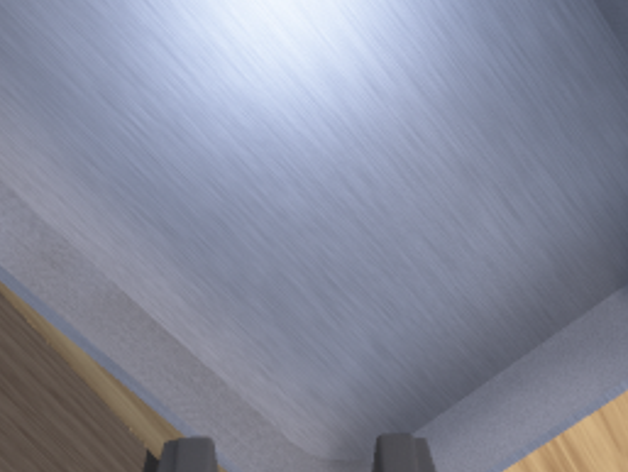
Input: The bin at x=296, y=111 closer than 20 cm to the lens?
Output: no
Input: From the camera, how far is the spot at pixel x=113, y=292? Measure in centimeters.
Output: 35.6
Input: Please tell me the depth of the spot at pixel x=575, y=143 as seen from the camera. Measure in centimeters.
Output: 35.3
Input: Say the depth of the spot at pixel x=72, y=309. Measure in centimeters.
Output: 31.6
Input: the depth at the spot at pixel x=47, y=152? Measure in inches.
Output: 13.4
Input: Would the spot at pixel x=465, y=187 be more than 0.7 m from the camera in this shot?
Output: no
